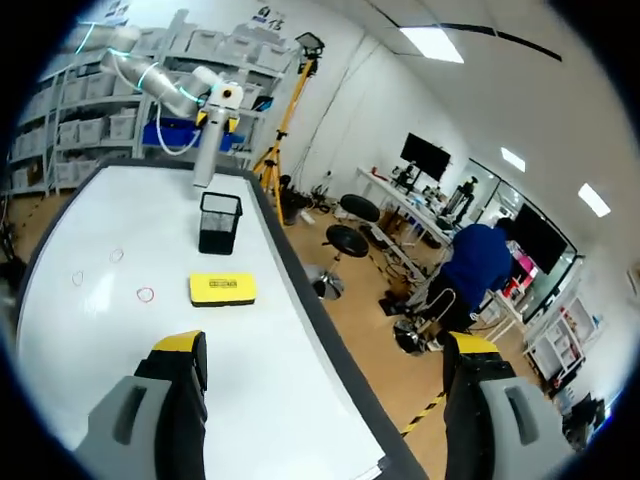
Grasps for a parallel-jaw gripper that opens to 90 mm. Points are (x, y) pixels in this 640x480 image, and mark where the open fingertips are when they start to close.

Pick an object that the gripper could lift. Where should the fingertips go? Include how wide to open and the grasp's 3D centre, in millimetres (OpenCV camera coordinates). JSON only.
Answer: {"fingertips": [[196, 215], [241, 220]], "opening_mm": 90, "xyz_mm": [-198, -51, 356]}

